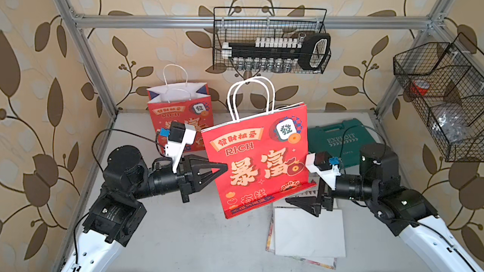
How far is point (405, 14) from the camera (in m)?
0.925
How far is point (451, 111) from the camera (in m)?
0.721
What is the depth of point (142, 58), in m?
1.063
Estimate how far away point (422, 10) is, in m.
0.916
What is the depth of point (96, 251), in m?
0.450
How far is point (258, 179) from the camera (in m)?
0.615
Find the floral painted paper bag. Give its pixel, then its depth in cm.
(329, 262), 83.0 cm
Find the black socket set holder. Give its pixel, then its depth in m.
(312, 51), 0.853 m
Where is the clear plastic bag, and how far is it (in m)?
(450, 125), 0.713 m
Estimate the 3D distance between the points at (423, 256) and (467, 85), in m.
0.553
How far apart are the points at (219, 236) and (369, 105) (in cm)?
86.5
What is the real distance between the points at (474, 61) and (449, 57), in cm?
6.4
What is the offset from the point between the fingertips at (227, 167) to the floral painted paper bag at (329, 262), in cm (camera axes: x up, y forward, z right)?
-30.8, 25.3, 30.1
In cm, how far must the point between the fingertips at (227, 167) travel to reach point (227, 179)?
2.9
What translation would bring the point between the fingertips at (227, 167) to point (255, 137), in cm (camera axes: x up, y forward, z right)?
6.1, -2.2, 5.6
